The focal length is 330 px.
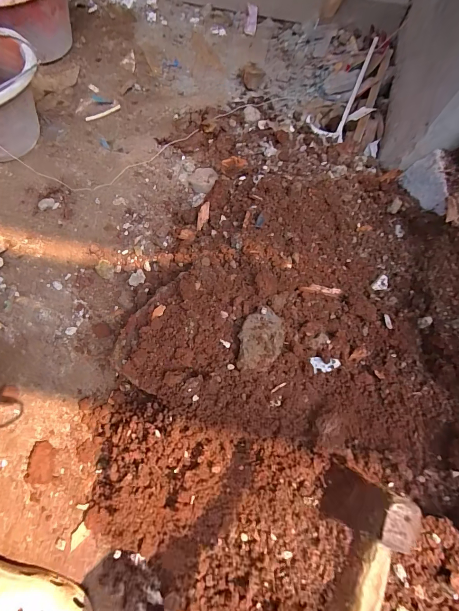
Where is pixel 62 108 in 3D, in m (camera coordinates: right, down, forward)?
(-0.397, -0.466, 0.696)

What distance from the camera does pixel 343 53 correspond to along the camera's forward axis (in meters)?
0.801

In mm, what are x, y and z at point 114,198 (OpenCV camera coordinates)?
(-239, -222, 630)

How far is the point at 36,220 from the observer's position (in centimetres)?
61.0

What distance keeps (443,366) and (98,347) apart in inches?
19.88

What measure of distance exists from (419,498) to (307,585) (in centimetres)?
17.3

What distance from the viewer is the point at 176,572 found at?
41.2 centimetres

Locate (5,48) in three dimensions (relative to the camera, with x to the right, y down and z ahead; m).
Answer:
(-0.438, -0.504, 0.554)

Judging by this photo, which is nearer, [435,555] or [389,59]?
[435,555]

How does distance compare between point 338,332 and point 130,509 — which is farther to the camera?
point 338,332

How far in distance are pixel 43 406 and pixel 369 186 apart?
26.78 inches

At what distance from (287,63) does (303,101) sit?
12.6 cm

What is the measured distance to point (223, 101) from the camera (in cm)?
74.8

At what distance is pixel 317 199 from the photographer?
0.571 m

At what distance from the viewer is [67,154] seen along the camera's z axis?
25.69 inches

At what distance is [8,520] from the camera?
439 mm

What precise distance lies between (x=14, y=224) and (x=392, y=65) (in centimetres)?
91.2

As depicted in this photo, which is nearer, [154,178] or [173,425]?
[173,425]

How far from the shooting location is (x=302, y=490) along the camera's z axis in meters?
0.410

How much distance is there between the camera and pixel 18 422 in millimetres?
483

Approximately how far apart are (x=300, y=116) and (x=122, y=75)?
0.445 meters

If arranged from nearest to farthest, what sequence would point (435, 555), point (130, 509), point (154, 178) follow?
point (435, 555) → point (130, 509) → point (154, 178)

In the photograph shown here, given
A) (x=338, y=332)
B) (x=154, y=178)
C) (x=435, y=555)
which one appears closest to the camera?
(x=435, y=555)
